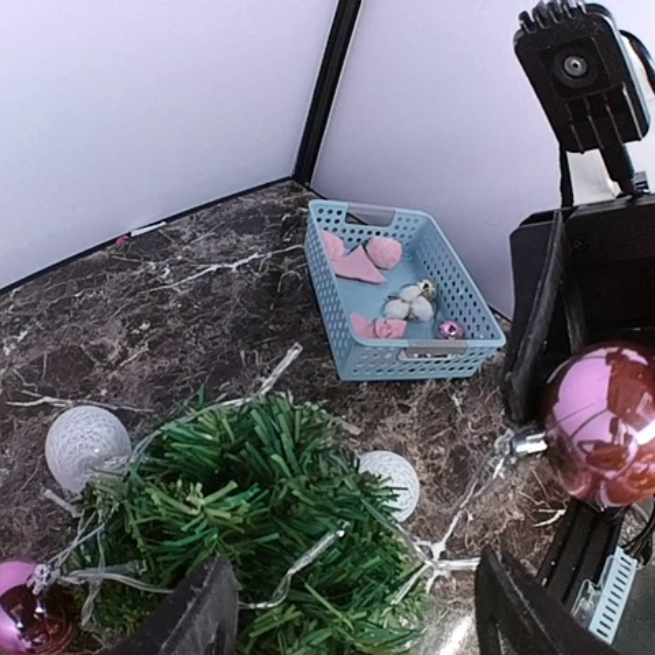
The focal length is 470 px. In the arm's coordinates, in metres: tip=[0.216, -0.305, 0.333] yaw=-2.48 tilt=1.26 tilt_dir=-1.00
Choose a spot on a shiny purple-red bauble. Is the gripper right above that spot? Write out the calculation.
Shiny purple-red bauble: at (613, 401)
Spot straight below the gripper: (307, 624)
Error right in the image ≈ 0.057 m
Error up in the image ≈ 0.033 m
Image right, in the arm's axes = (cos(yaw), sin(yaw)) = (cos(-2.48), sin(-2.48)) = (-0.789, -0.614)
Image up, in the arm's axes = (-sin(yaw), cos(yaw)) = (0.614, -0.789)
Move = error right × image right + error up × image up = 0.057 × (-0.789, -0.614) + 0.033 × (0.614, -0.789) = (-0.025, -0.061) m
Goal = tip + move = (0.216, -0.305) + (-0.025, -0.061) = (0.191, -0.366) m
Length of the move = √((-0.025)² + (-0.061)²) = 0.066 m
Lined up (within 0.02 m)? 0.066 ≥ 0.02, so no
